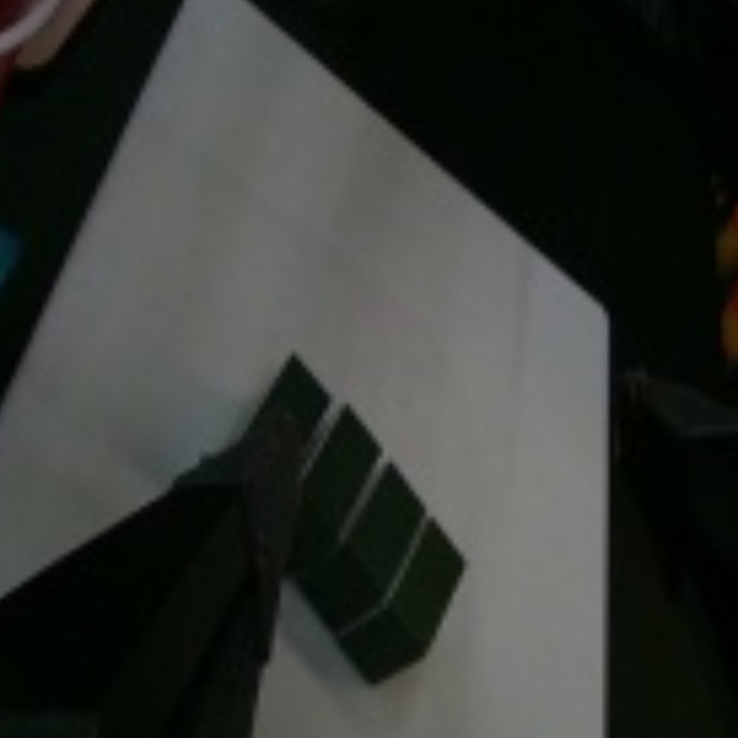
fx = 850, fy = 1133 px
The small dark blackish-green sushi roll at (363, 530) further away than the point at (358, 288)? (Y/N)
Answer:
N
The point at (72, 342) further away than the point at (325, 325)? (Y/N)
Answer:
N
The point at (331, 476) further away than the point at (250, 272)? (Y/N)
Answer:
N
